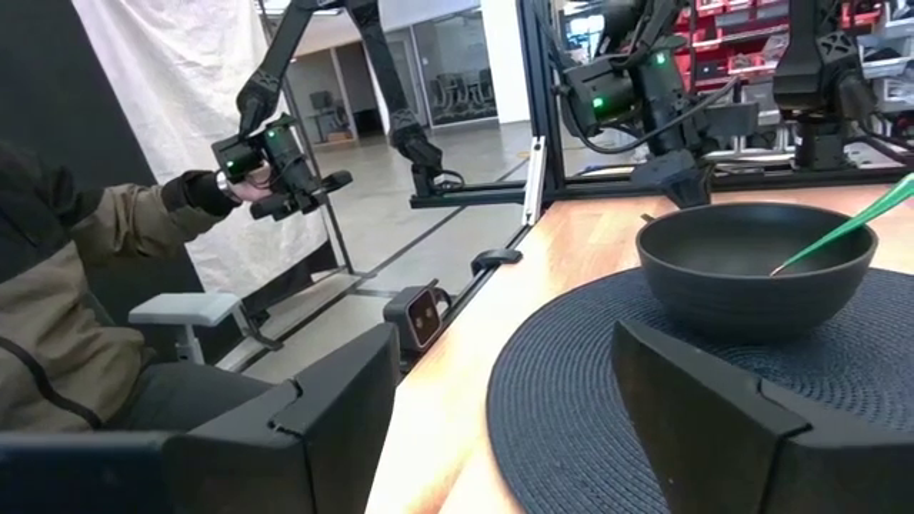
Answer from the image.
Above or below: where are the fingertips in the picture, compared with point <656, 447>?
above
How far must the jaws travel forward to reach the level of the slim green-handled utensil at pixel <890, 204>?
about 8.1 in
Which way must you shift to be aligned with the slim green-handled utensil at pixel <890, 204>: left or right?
right
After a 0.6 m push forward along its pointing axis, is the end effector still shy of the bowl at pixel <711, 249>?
no
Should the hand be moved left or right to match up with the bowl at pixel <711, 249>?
right
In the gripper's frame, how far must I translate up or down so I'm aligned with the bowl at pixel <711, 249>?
down 3.0 in
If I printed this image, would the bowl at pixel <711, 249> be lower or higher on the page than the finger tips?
higher
